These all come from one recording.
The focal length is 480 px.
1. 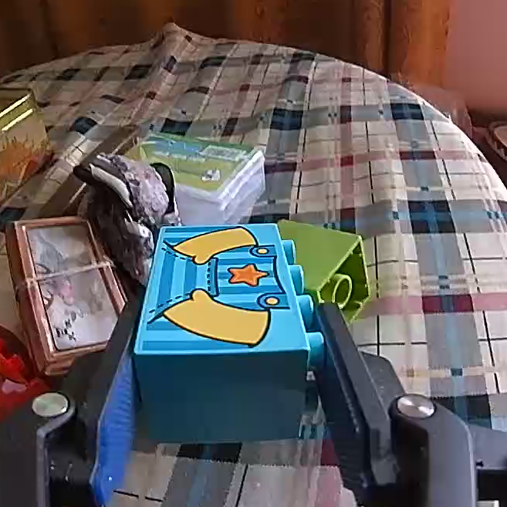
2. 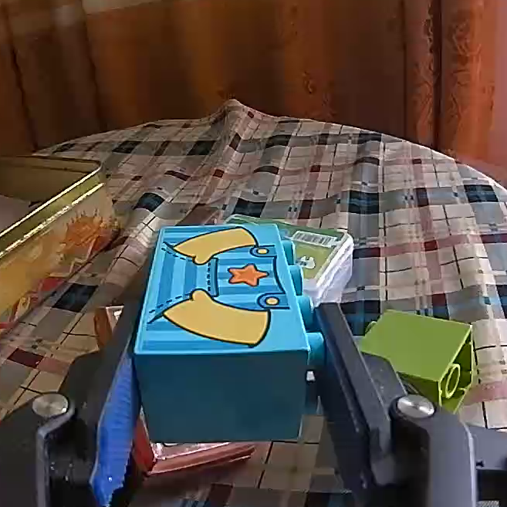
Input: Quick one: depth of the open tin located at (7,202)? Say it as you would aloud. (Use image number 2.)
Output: thirty-eight centimetres
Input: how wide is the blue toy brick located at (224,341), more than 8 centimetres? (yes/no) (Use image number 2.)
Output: no
